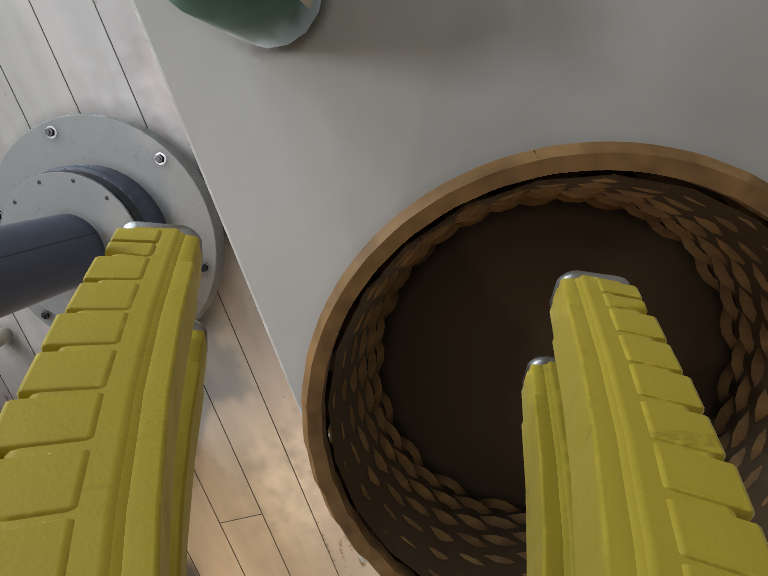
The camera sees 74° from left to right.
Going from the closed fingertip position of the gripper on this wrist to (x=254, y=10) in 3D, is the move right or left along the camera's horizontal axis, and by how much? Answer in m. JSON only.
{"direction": "left", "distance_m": 0.051}

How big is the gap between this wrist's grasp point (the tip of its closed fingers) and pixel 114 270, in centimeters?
6.8

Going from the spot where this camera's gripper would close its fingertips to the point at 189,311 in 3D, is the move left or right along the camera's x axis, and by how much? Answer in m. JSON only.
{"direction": "left", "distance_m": 0.040}

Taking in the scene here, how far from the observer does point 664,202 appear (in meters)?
0.237

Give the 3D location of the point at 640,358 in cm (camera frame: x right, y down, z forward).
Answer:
(5.3, 1.5, 10.6)

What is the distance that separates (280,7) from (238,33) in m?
0.025

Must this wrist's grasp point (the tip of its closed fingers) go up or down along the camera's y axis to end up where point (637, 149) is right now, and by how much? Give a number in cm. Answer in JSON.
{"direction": "up", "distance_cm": 6.3}

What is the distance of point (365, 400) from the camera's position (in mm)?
298

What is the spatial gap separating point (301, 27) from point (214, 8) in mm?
65

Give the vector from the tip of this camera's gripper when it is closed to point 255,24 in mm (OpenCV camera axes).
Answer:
(-54, -124, 76)

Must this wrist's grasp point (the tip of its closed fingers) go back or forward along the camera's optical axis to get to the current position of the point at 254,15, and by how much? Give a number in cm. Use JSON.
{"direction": "forward", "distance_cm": 6.7}

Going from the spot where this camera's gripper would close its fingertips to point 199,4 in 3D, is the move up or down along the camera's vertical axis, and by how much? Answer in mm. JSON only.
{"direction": "up", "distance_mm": 120}

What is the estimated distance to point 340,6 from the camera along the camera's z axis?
10.50 inches

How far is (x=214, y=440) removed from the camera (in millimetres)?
1309

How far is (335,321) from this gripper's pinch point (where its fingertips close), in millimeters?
86

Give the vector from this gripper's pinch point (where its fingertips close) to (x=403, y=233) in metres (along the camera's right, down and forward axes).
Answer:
(0.011, -0.032, 0.070)

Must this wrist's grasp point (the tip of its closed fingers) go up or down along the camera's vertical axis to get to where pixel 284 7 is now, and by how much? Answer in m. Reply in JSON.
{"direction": "up", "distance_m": 0.133}

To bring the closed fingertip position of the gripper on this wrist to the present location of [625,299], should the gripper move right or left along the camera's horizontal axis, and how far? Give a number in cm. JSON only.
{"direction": "right", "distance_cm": 6.3}

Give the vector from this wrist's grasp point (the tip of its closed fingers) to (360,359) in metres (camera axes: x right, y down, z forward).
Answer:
(-0.011, 0.031, 0.138)

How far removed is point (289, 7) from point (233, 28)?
27mm
